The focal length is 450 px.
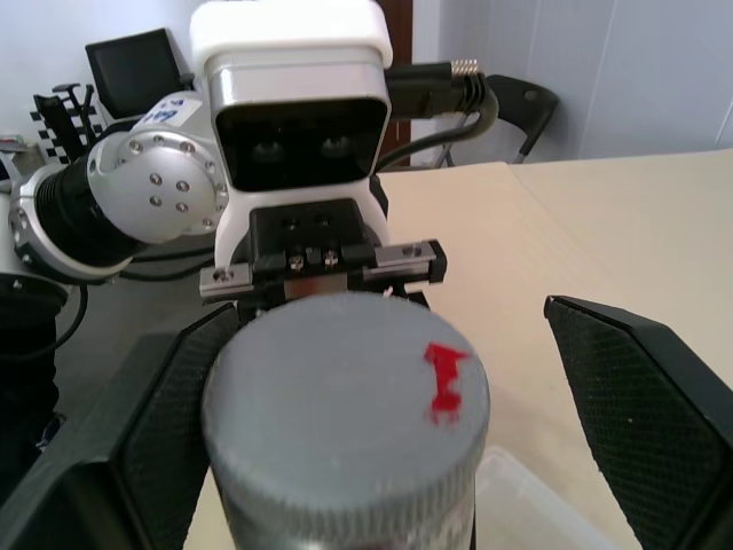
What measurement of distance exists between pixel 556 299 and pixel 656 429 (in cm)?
3.7

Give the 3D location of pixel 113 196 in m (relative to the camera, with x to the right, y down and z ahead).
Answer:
(-0.112, -0.036, 0.202)

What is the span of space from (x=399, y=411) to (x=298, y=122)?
72 millimetres

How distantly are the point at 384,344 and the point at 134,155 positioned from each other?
0.545 ft

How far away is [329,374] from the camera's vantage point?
7.6cm

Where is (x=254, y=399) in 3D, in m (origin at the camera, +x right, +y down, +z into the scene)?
(-0.017, 0.020, 0.073)

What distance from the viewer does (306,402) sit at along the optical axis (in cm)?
7.2

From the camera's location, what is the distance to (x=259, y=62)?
98mm

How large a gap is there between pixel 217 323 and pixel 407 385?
37 mm

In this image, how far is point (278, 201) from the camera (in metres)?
0.138

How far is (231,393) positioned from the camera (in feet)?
0.247

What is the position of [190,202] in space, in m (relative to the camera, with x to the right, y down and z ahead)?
(-0.078, -0.034, 0.206)

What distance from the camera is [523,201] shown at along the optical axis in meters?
0.529

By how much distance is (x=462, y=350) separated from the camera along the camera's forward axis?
78 mm

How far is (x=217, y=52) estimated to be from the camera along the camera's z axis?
97 millimetres

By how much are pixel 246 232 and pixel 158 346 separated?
7.8 centimetres

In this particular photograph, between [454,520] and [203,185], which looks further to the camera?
[203,185]

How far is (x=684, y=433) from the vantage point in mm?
61

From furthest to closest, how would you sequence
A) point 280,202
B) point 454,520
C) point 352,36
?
point 280,202
point 352,36
point 454,520

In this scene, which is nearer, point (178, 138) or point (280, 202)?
point (280, 202)

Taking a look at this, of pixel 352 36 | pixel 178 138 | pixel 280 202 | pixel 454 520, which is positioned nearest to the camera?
pixel 454 520

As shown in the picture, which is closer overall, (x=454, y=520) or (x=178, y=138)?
(x=454, y=520)

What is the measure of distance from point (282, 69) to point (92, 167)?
14.6 centimetres
